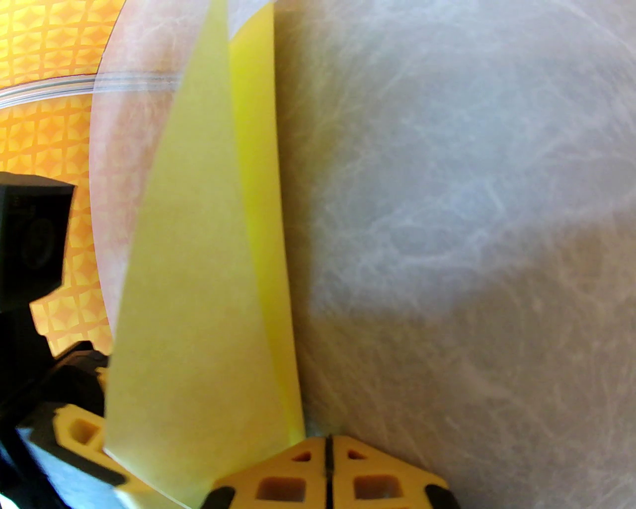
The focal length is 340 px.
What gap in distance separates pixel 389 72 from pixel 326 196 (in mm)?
31

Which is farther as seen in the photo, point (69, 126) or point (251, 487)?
point (69, 126)

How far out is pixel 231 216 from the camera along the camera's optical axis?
0.069 metres

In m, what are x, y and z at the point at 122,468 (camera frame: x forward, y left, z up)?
(0.065, 0.054, -0.053)

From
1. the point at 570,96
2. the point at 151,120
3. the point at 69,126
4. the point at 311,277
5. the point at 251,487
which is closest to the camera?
the point at 570,96

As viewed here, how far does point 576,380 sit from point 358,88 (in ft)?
0.228

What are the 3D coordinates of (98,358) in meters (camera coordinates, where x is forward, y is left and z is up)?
(0.114, 0.096, -0.037)

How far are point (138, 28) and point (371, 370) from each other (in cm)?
31.0

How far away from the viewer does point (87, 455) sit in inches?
2.49

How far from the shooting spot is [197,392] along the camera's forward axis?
0.063m

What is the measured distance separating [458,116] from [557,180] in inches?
0.78

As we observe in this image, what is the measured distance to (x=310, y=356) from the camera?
0.290 ft

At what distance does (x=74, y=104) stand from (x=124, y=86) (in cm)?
42.7

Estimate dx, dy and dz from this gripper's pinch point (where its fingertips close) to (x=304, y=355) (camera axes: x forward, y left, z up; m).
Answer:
(0.001, 0.007, 0.026)

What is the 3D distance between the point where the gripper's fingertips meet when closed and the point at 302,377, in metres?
0.020

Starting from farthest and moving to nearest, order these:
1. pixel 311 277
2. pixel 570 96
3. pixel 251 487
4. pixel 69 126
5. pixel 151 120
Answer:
1. pixel 69 126
2. pixel 151 120
3. pixel 311 277
4. pixel 251 487
5. pixel 570 96

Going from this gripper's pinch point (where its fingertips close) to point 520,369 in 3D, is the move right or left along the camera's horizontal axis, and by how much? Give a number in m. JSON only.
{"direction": "right", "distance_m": 0.033}

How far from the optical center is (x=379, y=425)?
0.075 m

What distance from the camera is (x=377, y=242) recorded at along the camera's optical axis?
0.066 meters

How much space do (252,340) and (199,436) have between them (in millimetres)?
26

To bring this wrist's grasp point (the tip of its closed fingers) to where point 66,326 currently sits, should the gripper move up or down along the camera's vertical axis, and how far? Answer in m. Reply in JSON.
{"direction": "down", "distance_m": 0.054}

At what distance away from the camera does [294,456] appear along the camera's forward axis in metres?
0.074

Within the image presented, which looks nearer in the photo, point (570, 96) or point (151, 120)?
point (570, 96)

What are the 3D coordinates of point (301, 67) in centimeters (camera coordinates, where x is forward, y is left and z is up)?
(7.1, 0.5, 5.1)

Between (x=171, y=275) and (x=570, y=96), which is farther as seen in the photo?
(x=171, y=275)

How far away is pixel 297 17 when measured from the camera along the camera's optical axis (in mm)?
68

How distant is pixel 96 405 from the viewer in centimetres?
10.2
